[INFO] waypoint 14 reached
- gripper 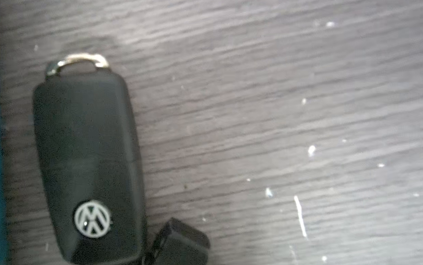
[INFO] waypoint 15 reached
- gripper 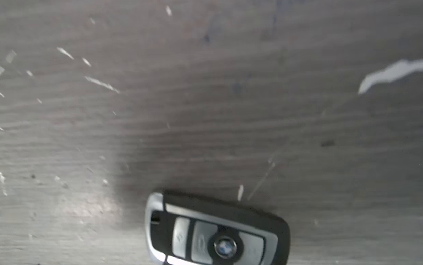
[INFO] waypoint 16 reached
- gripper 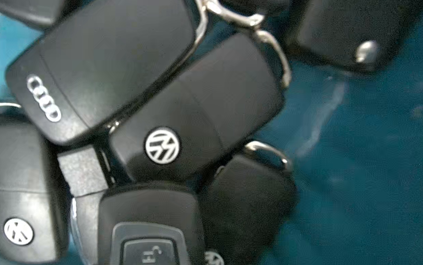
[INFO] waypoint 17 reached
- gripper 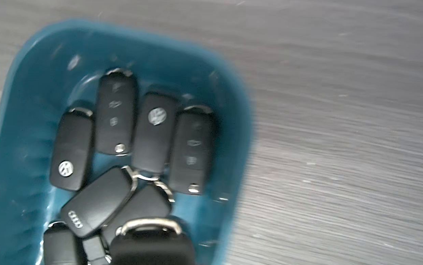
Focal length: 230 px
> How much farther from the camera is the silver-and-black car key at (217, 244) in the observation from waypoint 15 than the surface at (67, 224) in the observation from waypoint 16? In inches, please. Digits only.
1.3
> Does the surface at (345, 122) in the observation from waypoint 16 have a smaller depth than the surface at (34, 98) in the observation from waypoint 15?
yes
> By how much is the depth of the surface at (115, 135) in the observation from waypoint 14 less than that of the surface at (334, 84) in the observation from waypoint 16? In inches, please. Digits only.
1.1
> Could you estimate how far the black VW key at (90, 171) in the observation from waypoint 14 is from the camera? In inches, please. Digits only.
2.7
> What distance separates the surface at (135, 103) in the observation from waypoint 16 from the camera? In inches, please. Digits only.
2.9
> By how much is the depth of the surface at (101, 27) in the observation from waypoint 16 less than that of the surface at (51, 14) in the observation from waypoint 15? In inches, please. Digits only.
1.9
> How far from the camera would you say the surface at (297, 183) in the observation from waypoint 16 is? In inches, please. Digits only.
4.1
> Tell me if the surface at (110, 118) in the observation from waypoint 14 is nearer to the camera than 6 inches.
yes
